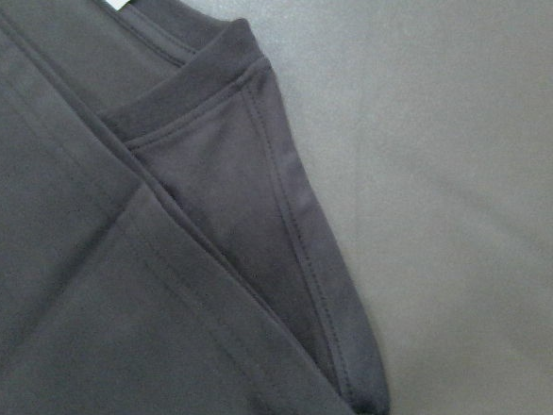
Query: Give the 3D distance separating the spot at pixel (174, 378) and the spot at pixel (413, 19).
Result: Looks like 6.4 inches.
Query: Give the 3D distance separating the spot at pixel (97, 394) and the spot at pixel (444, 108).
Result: Looks like 6.7 inches.
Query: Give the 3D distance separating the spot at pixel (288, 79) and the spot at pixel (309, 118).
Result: Looks like 0.7 inches.
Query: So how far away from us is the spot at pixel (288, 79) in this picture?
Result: Estimated at 6.8 inches.
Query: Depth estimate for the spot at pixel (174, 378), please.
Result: It's 6.4 inches away.
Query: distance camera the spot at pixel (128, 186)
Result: The camera is 6.9 inches from the spot at pixel (128, 186).
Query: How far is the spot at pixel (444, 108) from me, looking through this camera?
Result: 6.3 inches, roughly.
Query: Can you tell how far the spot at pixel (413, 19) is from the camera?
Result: Around 6.5 inches.
